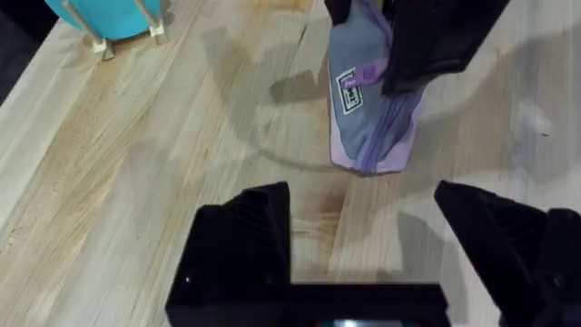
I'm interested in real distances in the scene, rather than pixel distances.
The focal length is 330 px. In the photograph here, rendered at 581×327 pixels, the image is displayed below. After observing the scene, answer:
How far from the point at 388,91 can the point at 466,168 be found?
144mm

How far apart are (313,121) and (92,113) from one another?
24.5 centimetres

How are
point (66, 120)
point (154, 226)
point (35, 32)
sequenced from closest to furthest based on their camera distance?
point (154, 226) → point (66, 120) → point (35, 32)

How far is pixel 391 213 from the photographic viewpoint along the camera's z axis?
0.300 metres

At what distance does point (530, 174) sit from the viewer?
0.302 meters

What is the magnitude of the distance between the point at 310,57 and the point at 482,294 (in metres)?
0.281

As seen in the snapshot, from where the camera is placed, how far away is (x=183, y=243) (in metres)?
0.306

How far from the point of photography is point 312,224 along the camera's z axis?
301 millimetres

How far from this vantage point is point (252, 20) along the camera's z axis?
39.5 cm

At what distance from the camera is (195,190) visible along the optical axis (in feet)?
1.061

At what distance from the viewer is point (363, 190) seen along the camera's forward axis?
0.309m

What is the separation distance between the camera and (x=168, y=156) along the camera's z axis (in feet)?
1.112

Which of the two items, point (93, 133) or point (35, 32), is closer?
point (93, 133)

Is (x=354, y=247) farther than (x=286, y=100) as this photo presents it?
No

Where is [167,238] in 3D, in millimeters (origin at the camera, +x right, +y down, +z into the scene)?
(-112, 67, 309)

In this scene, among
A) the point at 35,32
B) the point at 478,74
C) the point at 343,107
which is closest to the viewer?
the point at 343,107

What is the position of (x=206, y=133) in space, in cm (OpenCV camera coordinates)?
(-8.5, -3.4, 34.5)

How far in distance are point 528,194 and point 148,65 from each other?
41.3 cm

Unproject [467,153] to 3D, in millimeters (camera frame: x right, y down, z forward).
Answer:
(171, -12, 314)

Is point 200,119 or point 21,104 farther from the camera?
point 21,104

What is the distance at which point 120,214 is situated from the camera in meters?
0.321

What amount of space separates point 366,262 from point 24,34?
1994mm

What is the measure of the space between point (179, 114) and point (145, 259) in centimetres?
15.1
